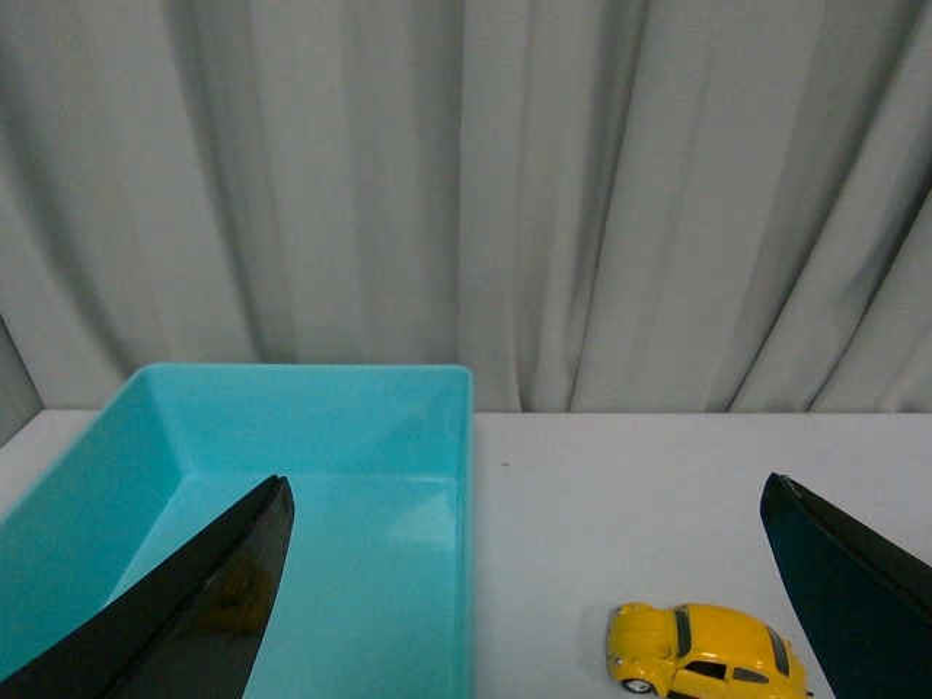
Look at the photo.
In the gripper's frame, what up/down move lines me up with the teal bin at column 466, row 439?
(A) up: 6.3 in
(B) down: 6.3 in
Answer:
B
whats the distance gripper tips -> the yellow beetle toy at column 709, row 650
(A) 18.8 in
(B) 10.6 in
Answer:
B
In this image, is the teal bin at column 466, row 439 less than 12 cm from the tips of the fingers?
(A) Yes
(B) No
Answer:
B
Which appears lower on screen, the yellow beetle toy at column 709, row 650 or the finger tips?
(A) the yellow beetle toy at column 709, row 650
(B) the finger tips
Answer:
A
